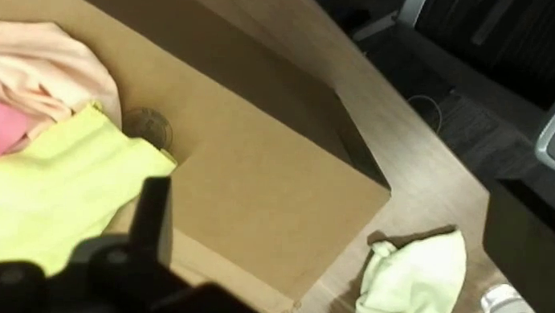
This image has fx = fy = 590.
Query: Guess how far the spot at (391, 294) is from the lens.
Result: Around 973mm
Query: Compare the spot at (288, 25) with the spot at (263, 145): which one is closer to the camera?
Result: The spot at (263, 145)
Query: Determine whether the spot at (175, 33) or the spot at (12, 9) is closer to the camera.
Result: The spot at (12, 9)
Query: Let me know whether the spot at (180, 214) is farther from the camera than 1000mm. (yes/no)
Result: No
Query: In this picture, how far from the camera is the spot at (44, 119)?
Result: Around 462mm
